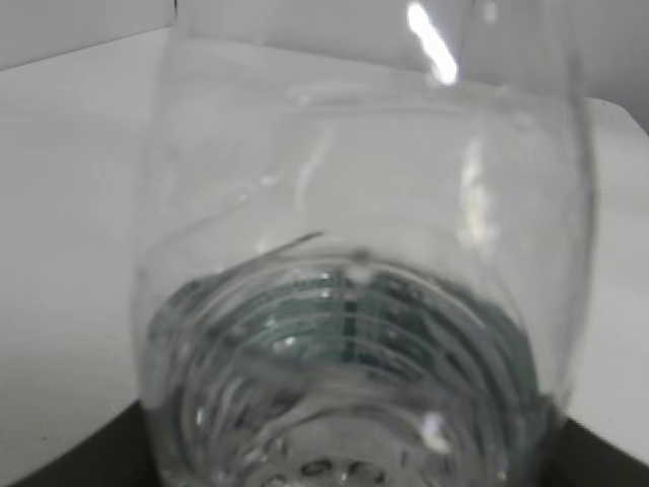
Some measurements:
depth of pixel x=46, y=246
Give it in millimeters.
about 246 mm
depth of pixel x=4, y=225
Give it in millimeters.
about 251 mm
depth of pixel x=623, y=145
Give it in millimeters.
about 499 mm
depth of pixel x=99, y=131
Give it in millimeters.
about 349 mm
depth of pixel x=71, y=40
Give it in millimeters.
about 476 mm
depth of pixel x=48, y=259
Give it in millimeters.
about 239 mm
